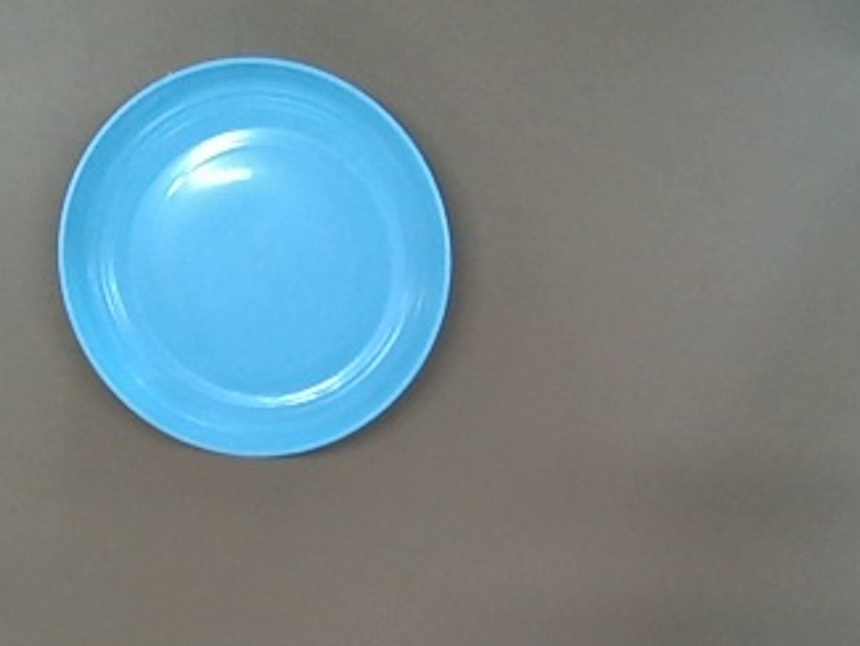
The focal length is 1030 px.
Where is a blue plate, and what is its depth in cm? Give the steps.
Location: (258, 260)
Endpoints: (255, 59), (255, 454)
Apparent size = 454 - 59 = 395 px
True size ≈ 19.8 cm
Distance from the camera = focal length × true size / apparent size = 1030 × 19.8 / 395 = 51.6 cm
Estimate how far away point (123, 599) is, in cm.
57.8
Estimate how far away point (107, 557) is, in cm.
57.3
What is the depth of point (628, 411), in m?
0.549
